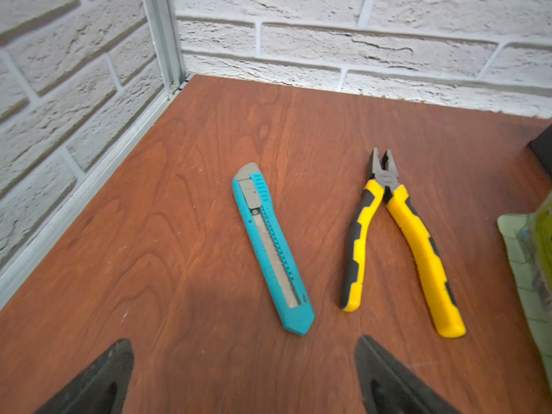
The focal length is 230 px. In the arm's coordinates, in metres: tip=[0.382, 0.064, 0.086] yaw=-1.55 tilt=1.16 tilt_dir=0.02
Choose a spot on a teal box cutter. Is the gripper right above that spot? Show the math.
Teal box cutter: at (272, 253)
Spot straight below the gripper: (247, 372)
Error right in the picture ≈ 0.022 m
Error up in the picture ≈ 0.077 m
Picture right, in the arm's axes = (cos(yaw), sin(yaw)) = (cos(-1.55), sin(-1.55)) = (0.021, -1.000)
Picture up, in the arm's axes = (-sin(yaw), cos(yaw)) = (1.000, 0.021)
Move = error right · picture right + error up · picture up = 0.022 · (0.021, -1.000) + 0.077 · (1.000, 0.021) = (0.077, -0.020) m
Target = tip + move = (0.382, 0.064) + (0.077, -0.020) = (0.459, 0.044) m
Distance to move = √(0.077² + (-0.020)²) = 0.080 m
Lined up (within 0.02 m)? 0.080 ≥ 0.02, so no
